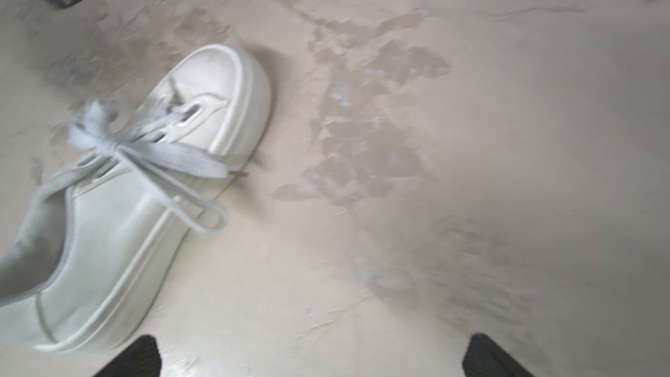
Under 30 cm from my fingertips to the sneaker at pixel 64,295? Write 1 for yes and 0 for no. 1
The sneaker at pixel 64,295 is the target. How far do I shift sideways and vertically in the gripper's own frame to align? 15.2 cm to the left / 6.1 cm down
